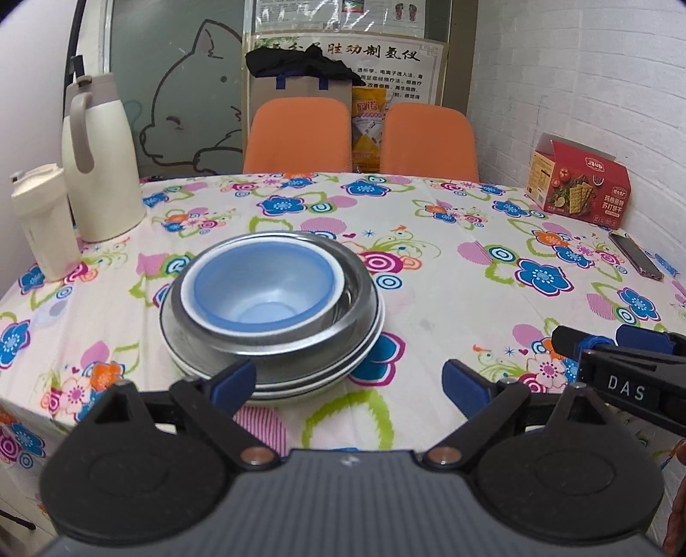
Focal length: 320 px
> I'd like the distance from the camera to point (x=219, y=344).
16.8cm.
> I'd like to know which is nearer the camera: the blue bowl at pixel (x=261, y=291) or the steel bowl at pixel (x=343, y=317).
The steel bowl.
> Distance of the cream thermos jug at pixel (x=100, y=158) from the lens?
31.4cm.
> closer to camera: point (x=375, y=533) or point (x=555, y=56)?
Point (x=375, y=533).
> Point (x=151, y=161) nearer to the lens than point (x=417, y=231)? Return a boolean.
False
